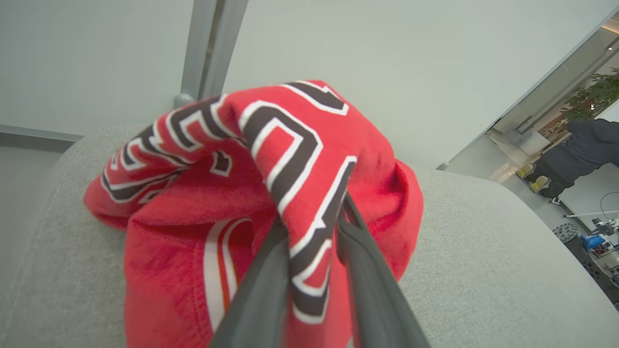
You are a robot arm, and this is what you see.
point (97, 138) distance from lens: 22.2 centimeters.
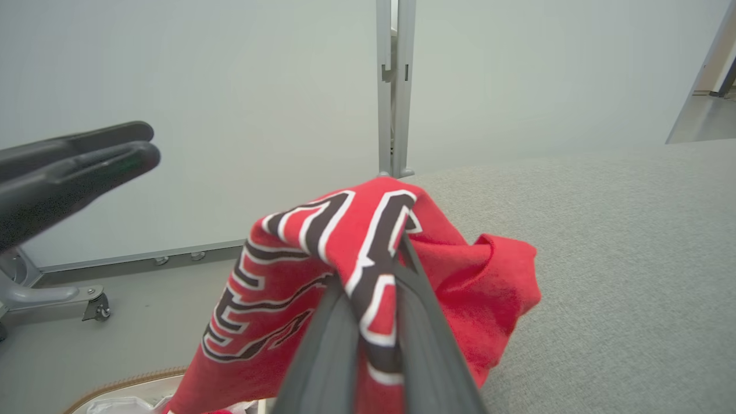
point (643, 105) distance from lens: 83.8 centimeters.
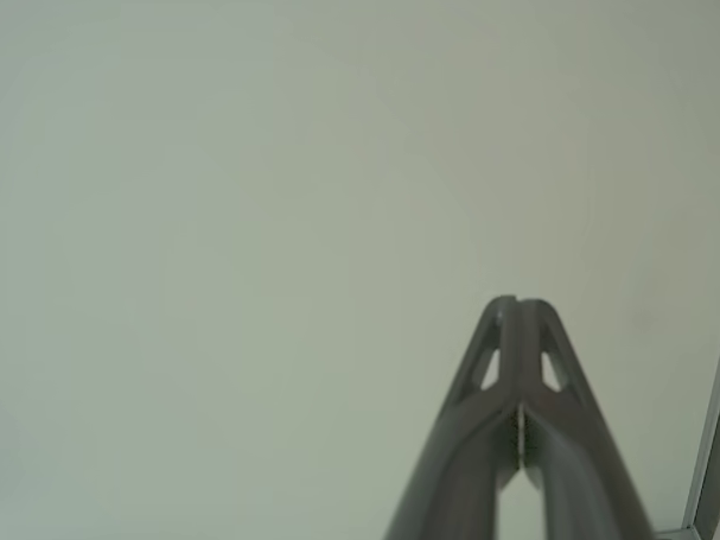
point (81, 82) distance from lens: 66.0 centimeters.
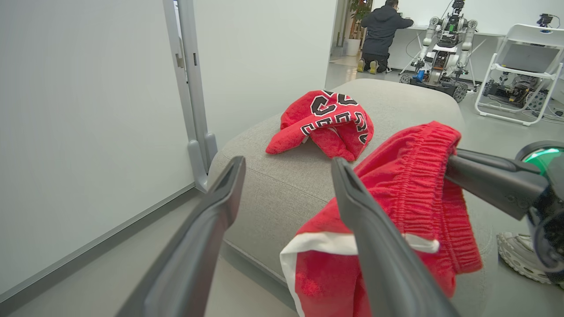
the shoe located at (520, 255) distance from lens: 59.1 centimeters.
